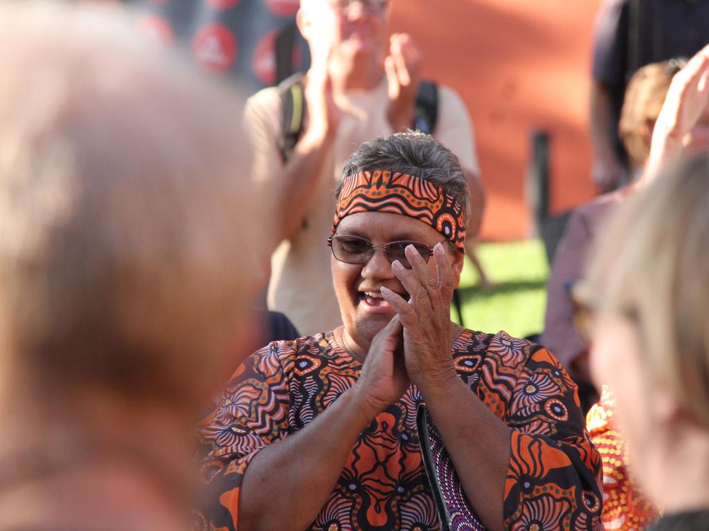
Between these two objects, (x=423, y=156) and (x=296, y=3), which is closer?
(x=423, y=156)

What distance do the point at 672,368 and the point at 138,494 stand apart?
0.89 m

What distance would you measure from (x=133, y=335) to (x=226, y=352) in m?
0.21

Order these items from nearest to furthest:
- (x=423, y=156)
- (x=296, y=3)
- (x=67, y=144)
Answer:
(x=67, y=144)
(x=423, y=156)
(x=296, y=3)

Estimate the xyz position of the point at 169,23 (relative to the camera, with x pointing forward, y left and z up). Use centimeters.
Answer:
(1153, 108, 142)

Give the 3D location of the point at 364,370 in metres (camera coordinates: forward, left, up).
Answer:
(4.98, -0.03, -0.27)

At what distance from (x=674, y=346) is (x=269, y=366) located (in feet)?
9.21

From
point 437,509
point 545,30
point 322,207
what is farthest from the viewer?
point 545,30

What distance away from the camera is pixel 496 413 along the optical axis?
5.25 meters

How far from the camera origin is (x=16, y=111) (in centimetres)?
197

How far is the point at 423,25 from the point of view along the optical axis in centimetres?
1803

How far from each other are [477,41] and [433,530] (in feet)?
47.3

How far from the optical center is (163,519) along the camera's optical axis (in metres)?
2.15

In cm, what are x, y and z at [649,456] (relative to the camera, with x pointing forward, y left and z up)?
(291, -44, -28)

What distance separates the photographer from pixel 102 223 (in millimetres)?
1962

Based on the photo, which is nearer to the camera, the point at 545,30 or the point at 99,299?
the point at 99,299

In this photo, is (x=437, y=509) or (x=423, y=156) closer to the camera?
(x=437, y=509)

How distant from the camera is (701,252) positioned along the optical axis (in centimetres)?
268

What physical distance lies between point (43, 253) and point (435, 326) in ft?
10.3

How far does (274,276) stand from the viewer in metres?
8.04

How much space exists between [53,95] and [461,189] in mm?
3928

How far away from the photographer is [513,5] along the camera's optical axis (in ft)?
62.1

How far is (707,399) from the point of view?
8.90 ft
